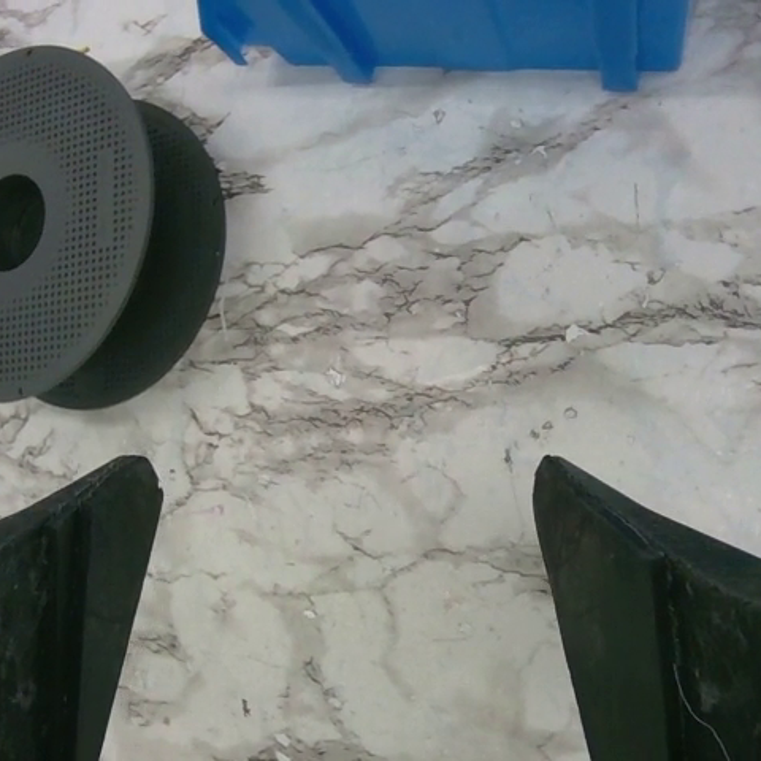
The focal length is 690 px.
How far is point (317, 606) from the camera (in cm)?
35.6
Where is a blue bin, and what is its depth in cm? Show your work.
Location: (351, 35)
Opposite edges: (217, 45), (682, 45)
Span in pixels = 682 - 217 = 465 px
Actual span ~ 22.6 cm
Distance = focal length * actual span / span in pixels = 690 * 22.6 / 465 = 33.5 cm
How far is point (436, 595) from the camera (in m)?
0.333
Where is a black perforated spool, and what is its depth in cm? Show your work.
Location: (57, 230)
Opposite edges: (43, 399), (72, 51)
Span in pixels = sqrt((72 - 43)**2 + (399 - 51)**2) = 349 px
Actual span ~ 18.7 cm
Distance = focal length * actual span / span in pixels = 690 * 18.7 / 349 = 37.0 cm
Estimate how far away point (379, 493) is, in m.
0.348
